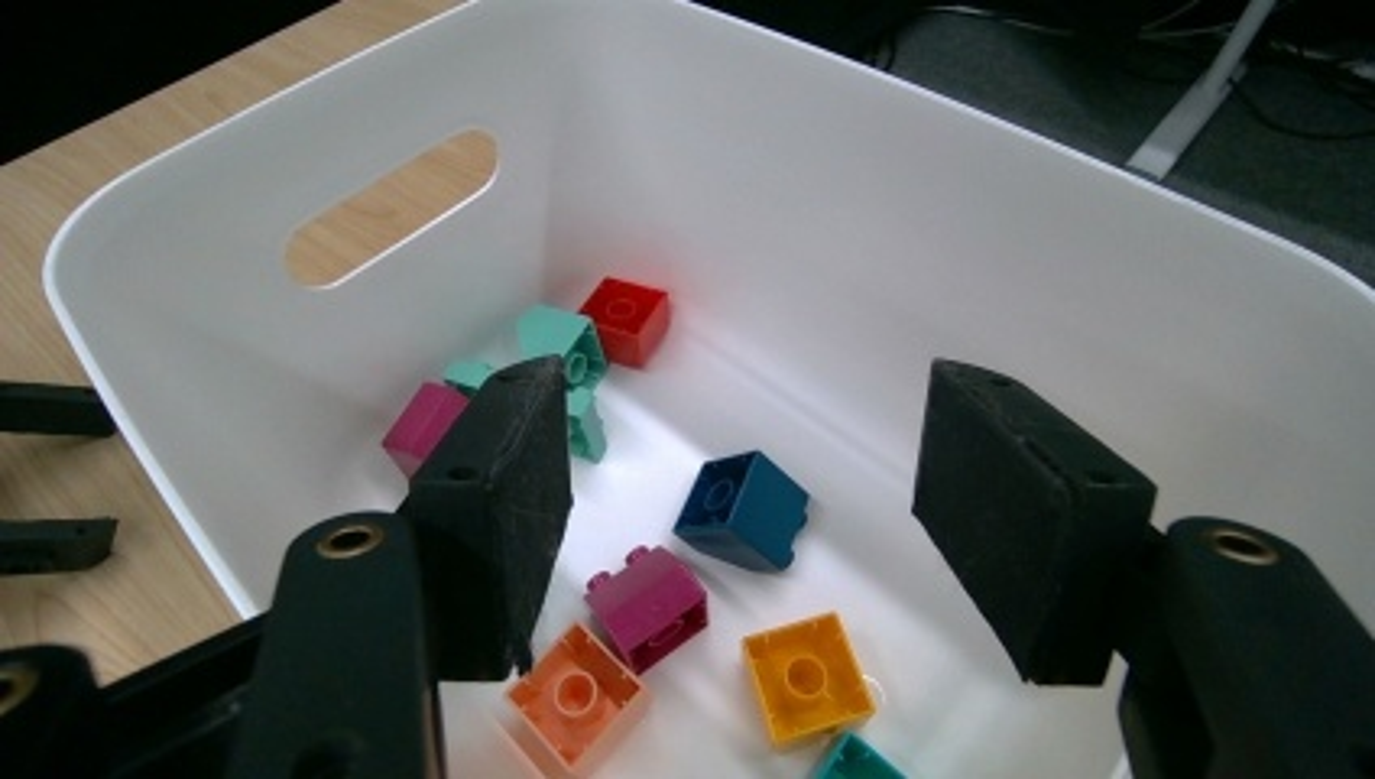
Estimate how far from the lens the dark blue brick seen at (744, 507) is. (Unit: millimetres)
Around 238 millimetres.
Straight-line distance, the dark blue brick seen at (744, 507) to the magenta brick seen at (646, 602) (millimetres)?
Around 45 millimetres.
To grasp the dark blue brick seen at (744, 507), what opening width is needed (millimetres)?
Around 42 millimetres.
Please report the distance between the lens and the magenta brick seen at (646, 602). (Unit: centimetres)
Around 22.0 centimetres.
